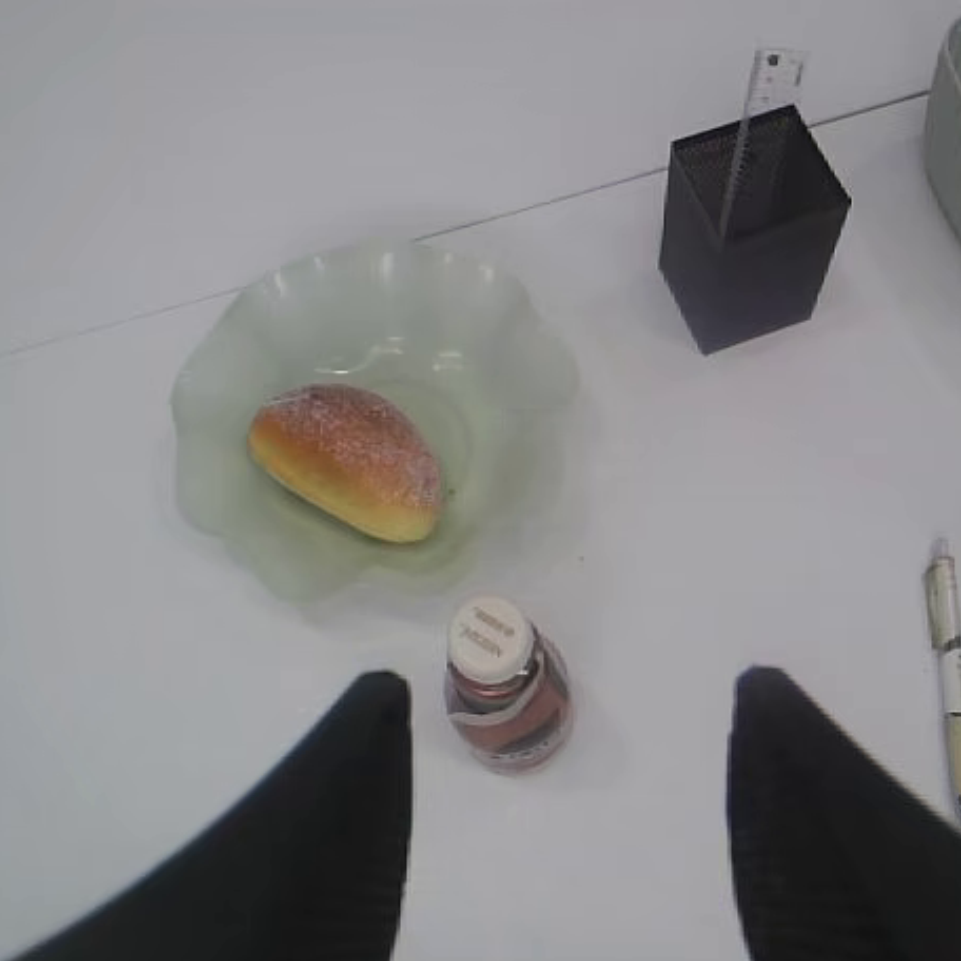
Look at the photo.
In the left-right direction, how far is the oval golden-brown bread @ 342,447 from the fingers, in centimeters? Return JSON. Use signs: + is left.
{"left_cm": 11.2}
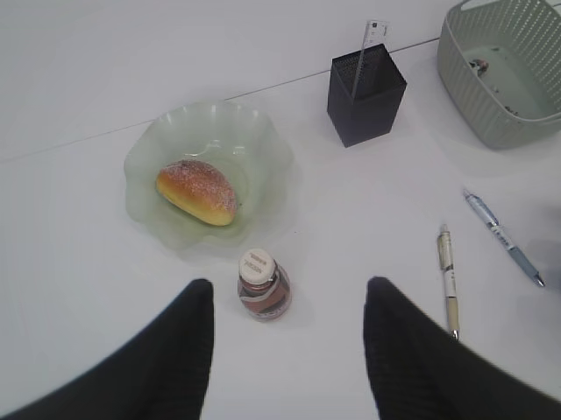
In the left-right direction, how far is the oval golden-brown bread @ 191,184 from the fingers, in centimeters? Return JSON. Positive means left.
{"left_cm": 11.6}
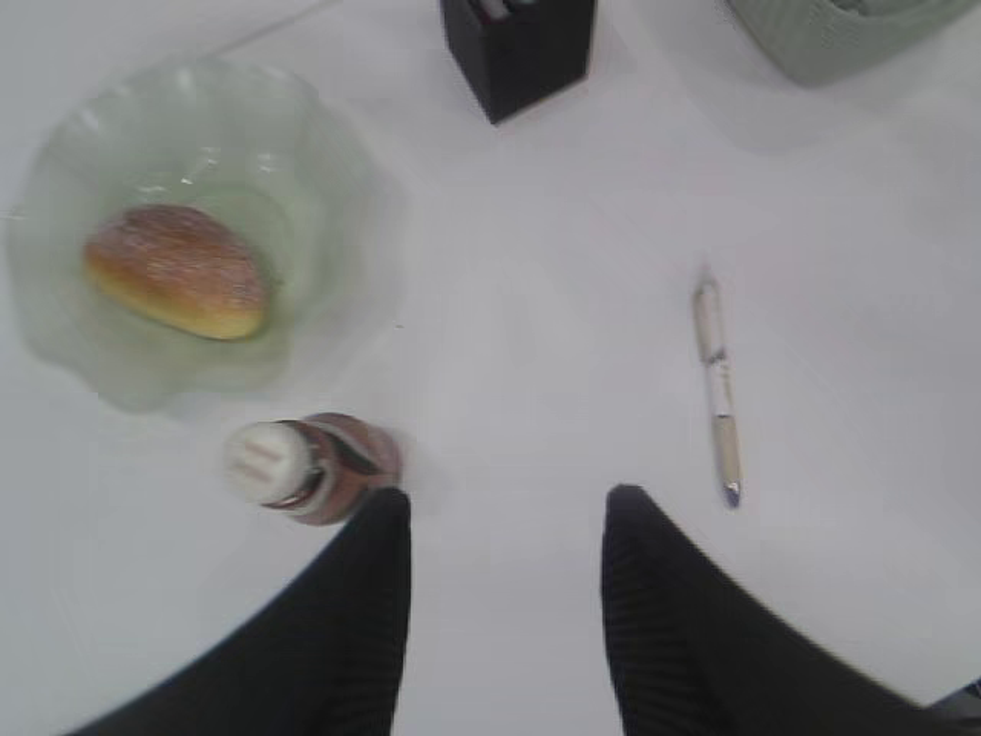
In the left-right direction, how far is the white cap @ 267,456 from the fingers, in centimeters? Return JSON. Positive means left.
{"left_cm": 9.1}
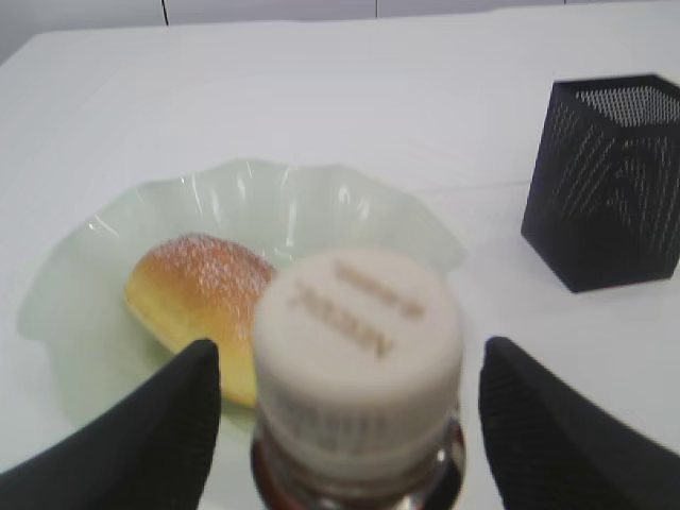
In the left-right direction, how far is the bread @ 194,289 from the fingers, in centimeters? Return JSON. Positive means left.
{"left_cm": 7.2}
